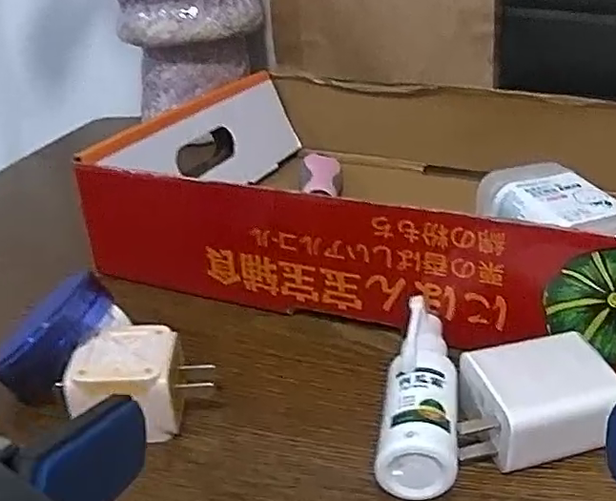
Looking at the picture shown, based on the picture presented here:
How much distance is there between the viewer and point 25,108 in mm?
801

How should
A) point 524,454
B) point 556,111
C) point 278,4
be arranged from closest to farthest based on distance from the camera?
point 524,454
point 556,111
point 278,4

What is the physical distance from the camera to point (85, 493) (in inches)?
4.15

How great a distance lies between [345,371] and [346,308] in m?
0.036

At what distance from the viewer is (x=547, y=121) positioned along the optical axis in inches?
18.31

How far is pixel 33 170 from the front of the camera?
1.916ft

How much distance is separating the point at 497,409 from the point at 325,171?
0.861 ft

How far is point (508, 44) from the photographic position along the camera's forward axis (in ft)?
1.597

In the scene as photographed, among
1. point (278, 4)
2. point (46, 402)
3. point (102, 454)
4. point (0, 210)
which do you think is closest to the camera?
point (102, 454)

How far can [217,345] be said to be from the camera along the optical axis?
1.085 feet

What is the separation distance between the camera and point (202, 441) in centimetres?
27.1

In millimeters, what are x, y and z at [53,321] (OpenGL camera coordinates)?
(-103, -29, -274)

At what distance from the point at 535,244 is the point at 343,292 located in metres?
0.094

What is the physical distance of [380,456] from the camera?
0.752ft

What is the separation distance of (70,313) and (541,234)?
0.632 feet

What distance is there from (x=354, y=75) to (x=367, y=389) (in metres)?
0.352

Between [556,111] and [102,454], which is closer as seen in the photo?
[102,454]

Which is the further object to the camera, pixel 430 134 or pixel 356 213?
pixel 430 134

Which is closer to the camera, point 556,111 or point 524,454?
point 524,454

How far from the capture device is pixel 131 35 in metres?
0.570

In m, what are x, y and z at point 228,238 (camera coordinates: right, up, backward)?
(-0.039, 0.006, -0.342)

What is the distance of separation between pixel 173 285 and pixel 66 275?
0.078m

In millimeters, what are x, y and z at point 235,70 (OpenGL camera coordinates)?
(-66, 157, -607)
